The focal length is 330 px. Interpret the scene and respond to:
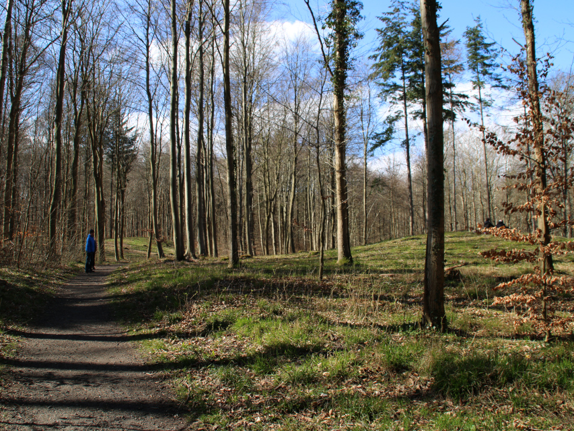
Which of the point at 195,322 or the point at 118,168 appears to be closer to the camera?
the point at 195,322

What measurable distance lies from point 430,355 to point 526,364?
1.08 metres

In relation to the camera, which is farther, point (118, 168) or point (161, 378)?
point (118, 168)

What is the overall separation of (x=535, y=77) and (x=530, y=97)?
210 cm

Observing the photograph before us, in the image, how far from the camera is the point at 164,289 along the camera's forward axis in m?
8.78

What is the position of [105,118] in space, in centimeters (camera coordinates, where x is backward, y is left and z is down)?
(-2386, 1298, -696)

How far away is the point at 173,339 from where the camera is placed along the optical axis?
6.04m

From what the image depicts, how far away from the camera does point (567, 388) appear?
3679 millimetres

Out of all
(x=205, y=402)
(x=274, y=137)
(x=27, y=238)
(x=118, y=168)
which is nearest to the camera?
(x=205, y=402)

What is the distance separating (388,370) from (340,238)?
8487 mm

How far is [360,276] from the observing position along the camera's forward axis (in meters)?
9.85

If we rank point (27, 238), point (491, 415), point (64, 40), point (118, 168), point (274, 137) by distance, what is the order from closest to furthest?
point (491, 415)
point (27, 238)
point (64, 40)
point (118, 168)
point (274, 137)

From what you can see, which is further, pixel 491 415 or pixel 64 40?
pixel 64 40

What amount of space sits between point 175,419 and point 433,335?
3.87m

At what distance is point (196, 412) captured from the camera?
3939 mm

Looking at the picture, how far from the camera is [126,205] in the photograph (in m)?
47.7

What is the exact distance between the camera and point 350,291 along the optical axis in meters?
8.10

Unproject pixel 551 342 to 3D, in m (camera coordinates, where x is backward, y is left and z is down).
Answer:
(-4.92, -3.85, 1.85)

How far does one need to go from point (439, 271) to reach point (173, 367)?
14.4 feet

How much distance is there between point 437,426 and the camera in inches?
129

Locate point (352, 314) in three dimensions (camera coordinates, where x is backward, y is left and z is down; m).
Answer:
(-6.46, -1.27, 1.91)

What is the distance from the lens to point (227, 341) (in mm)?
5773

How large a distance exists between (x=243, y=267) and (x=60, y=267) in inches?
329
